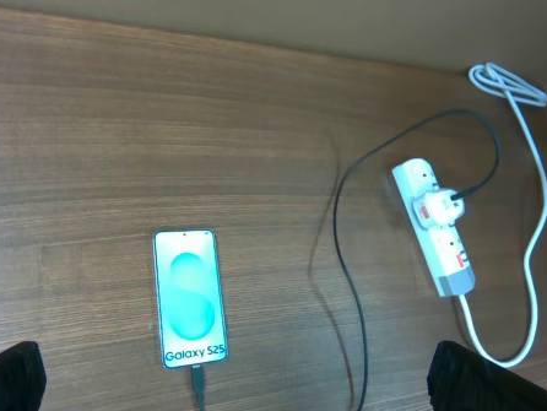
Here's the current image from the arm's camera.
Question: Can you estimate how wide the phone actually is? Answer in mm. Answer in a sentence.
Answer: It's about 70 millimeters across.

Question: Range to the phone? Answer in mm. Tell me briefly.
Answer: Roughly 426 millimeters from the viewpoint.

Question: how long is the phone actually, not in the image
Answer in mm. Tell me briefly.
Answer: About 145 millimeters.

